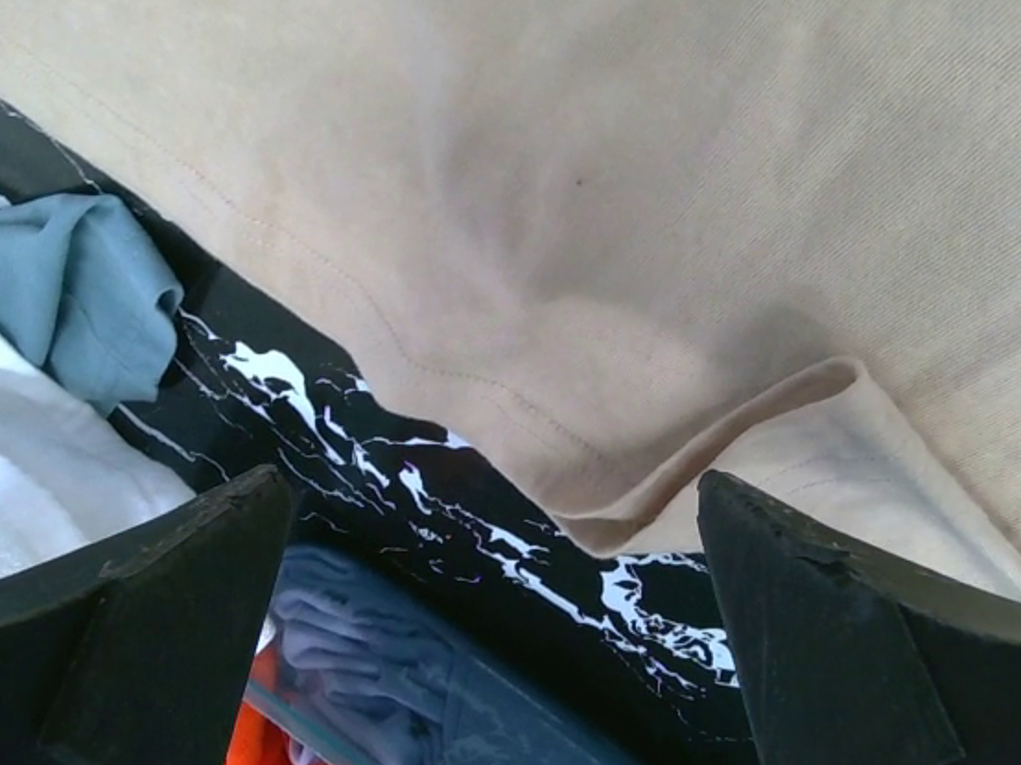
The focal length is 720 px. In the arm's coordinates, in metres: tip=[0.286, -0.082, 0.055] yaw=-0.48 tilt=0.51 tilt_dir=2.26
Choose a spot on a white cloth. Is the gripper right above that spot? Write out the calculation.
White cloth: pixel (23, 476)
Spot straight below the gripper: (575, 372)
Offset right in the picture ≈ -0.173 m
Offset up in the picture ≈ -0.068 m
Picture right, in the arm's axes = (cos(yaw), sin(yaw)) = (cos(-0.48), sin(-0.48)) = (0.887, -0.462)
Picture up, in the arm's axes = (-sin(yaw), cos(yaw)) = (0.462, 0.887)
Move = offset right × picture right + offset up × picture up = -0.173 × (0.887, -0.462) + (-0.068) × (0.462, 0.887) = (-0.185, 0.020) m
Target = tip + move = (0.286, -0.082) + (-0.185, 0.020) = (0.101, -0.062) m
Length of the move = √((-0.185)² + 0.020²) = 0.186 m
Lined up (within 0.02 m)? 0.186 ≥ 0.02, so no
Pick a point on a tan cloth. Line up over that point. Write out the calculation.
Tan cloth: pixel (586, 188)
Spot straight below the gripper: (575, 372)
Offset right in the picture ≈ -0.001 m
Offset up in the picture ≈ 0.048 m
Picture right, in the arm's axes = (cos(yaw), sin(yaw)) = (cos(-0.48), sin(-0.48)) = (0.887, -0.462)
Picture up, in the arm's axes = (-sin(yaw), cos(yaw)) = (0.462, 0.887)
Move = offset right × picture right + offset up × picture up = -0.001 × (0.887, -0.462) + 0.048 × (0.462, 0.887) = (0.021, 0.043) m
Target = tip + move = (0.286, -0.082) + (0.021, 0.043) = (0.307, -0.039) m
Length of the move = √(0.021² + 0.043²) = 0.048 m
Lined up before moving (within 0.02 m)? 0.048 ≥ 0.02, so no
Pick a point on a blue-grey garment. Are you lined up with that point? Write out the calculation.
Blue-grey garment: pixel (63, 271)
Spot straight below the gripper: (575, 372)
Offset right in the picture ≈ -0.193 m
Offset up in the picture ≈ -0.019 m, ignoring height (the point only appears above the landing spot because of the viewpoint)
Picture right, in the arm's axes = (cos(yaw), sin(yaw)) = (cos(-0.48), sin(-0.48)) = (0.887, -0.462)
Picture up, in the arm's axes = (-sin(yaw), cos(yaw)) = (0.462, 0.887)
Move = offset right × picture right + offset up × picture up = -0.193 × (0.887, -0.462) + (-0.019) × (0.462, 0.887) = (-0.180, 0.072) m
Target = tip + move = (0.286, -0.082) + (-0.180, 0.072) = (0.106, -0.010) m
Length of the move = √((-0.180)² + 0.072²) = 0.194 m
Lined up (within 0.02 m)? 0.194 ≥ 0.02, so no
